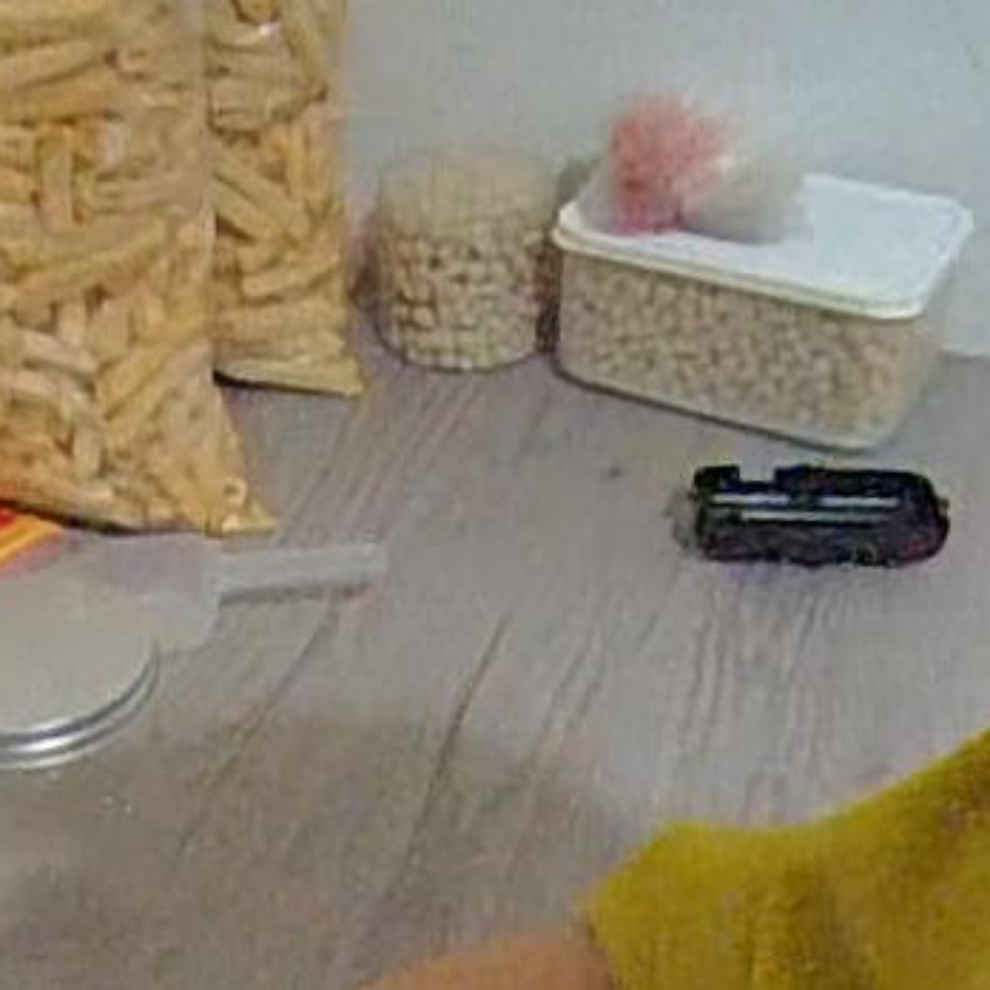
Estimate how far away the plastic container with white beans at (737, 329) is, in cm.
87.3
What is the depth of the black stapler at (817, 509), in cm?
78.5
